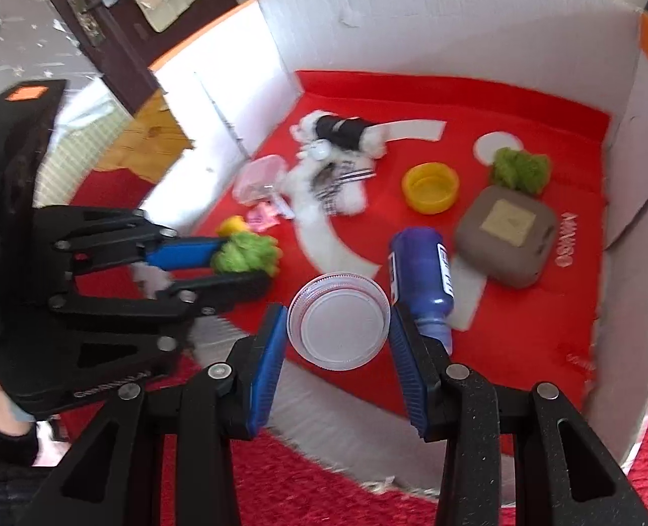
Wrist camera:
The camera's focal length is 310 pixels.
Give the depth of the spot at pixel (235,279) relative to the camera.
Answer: 14.8 cm
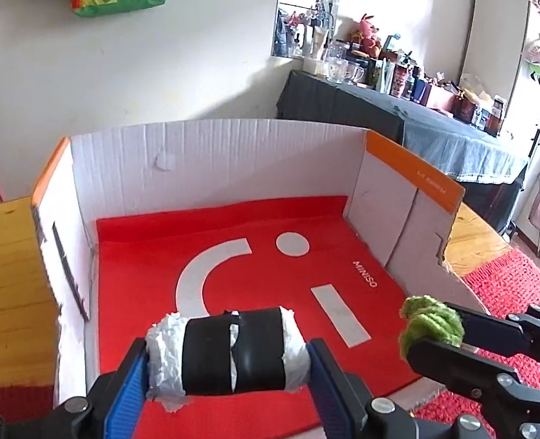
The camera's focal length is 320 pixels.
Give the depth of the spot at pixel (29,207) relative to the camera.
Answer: 30.6 cm
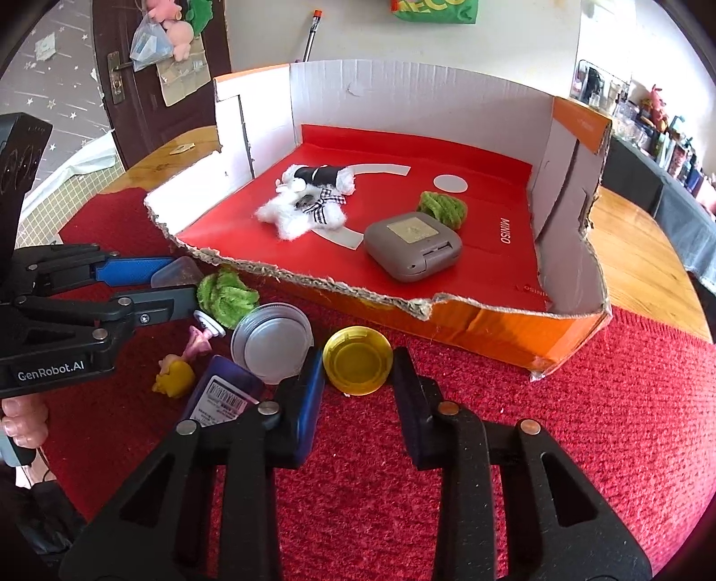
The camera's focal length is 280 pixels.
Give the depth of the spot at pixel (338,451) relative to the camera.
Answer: 10.0 cm
